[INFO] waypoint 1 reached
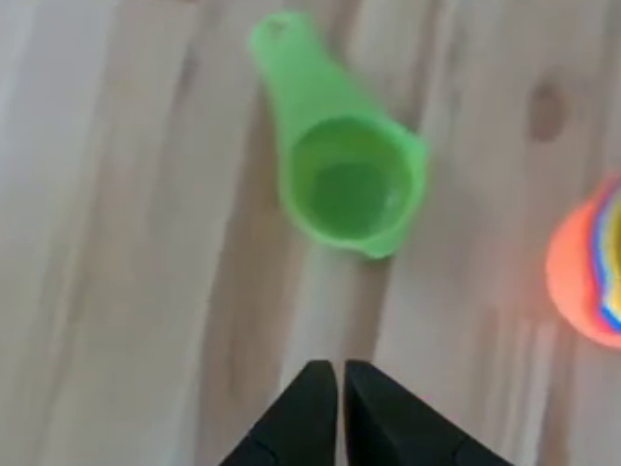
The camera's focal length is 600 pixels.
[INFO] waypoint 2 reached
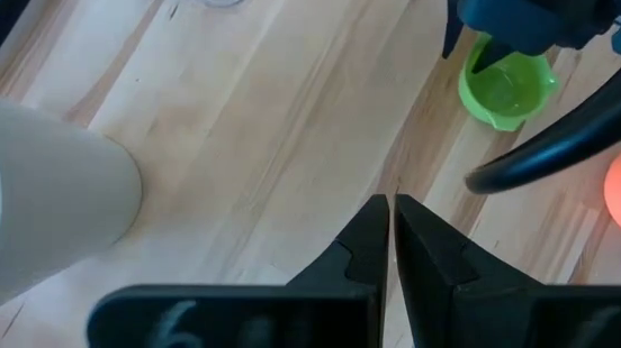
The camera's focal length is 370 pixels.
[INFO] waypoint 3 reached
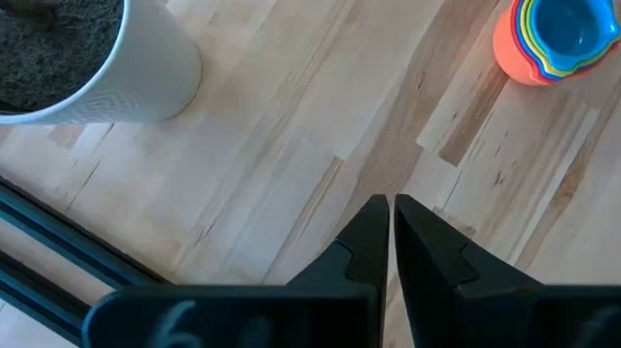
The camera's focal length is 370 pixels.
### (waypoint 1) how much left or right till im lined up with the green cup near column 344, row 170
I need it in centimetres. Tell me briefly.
Just about 1.8 centimetres to the right.

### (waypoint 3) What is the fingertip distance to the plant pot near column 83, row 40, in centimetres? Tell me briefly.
Around 22.6 centimetres to the plant pot near column 83, row 40.

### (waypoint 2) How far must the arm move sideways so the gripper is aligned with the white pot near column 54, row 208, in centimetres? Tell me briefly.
Estimate: 16.7 centimetres to the left.

